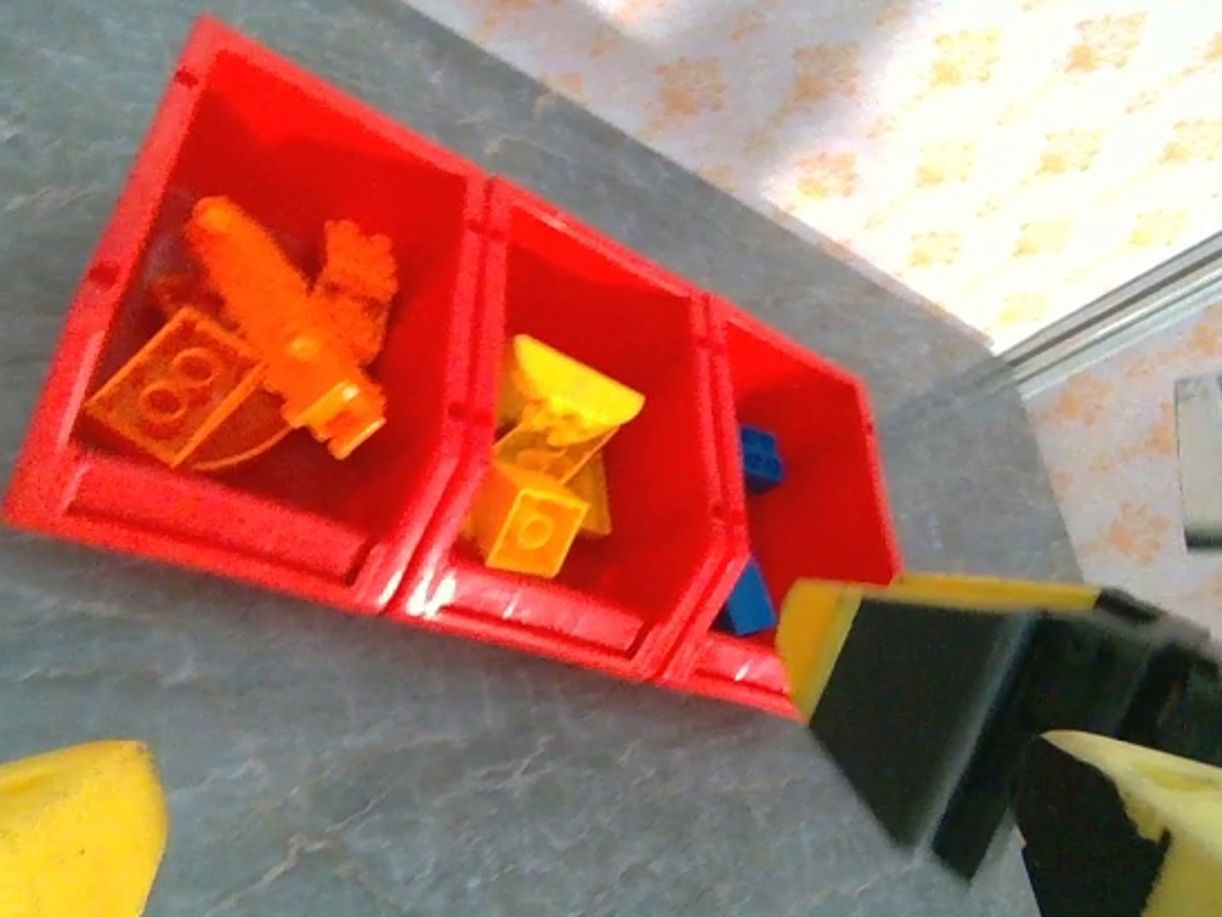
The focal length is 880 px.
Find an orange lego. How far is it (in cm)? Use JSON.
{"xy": [328, 398], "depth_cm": 28.1}
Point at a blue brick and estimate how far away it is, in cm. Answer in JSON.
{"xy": [759, 445], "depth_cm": 49.0}
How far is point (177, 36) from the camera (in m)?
0.40
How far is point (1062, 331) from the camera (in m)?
0.85
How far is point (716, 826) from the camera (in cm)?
38.8
